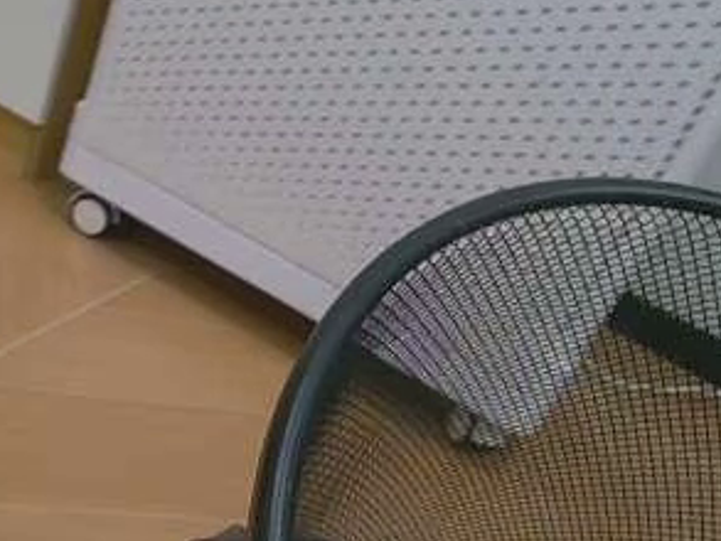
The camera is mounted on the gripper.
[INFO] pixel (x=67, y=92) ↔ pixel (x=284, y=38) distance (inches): 11.4
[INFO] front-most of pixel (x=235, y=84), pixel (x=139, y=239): pixel (x=235, y=84)
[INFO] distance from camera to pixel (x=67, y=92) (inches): 40.6
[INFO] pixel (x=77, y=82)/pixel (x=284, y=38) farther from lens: pixel (x=77, y=82)
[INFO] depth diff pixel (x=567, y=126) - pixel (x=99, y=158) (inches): -6.2
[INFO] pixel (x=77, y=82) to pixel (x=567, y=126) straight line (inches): 20.4
